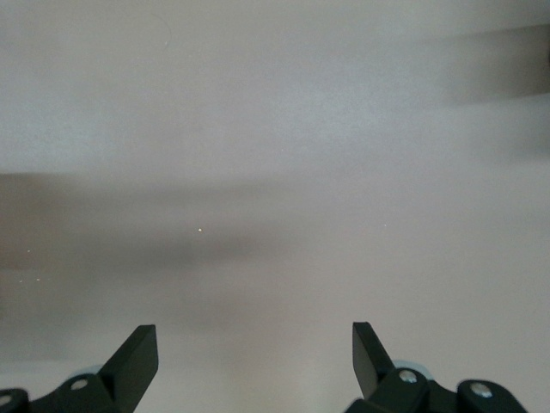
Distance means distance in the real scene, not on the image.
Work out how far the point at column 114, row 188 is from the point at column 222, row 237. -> 199 mm
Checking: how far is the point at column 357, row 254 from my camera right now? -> 568 mm
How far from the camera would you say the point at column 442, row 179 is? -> 540 mm
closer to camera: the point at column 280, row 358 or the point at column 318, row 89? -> the point at column 318, row 89
